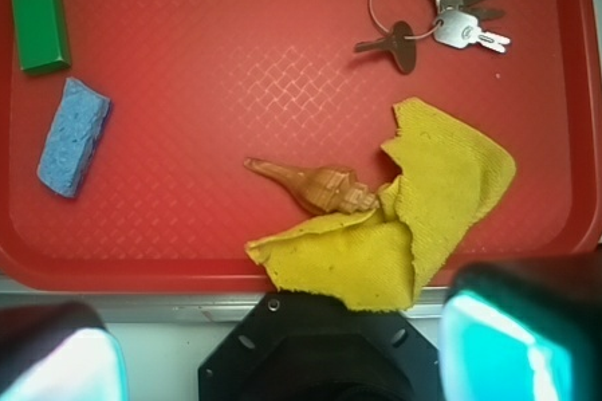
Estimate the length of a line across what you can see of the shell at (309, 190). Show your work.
True size ≈ 2.8 cm
Endpoints: (308, 210), (312, 168)
Apparent size = √((312 − 308)² + (210 − 168)²) = 42 px
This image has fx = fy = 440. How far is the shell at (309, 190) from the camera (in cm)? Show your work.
Depth = focal length × true size / apparent size = 440 × 2.8 / 42 = 29.3 cm
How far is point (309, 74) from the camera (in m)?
0.29
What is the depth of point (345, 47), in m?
0.29
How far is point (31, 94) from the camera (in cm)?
28.8
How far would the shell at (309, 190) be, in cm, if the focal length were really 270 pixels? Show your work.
Depth = focal length × true size / apparent size = 270 × 2.8 / 42 = 18.0 cm
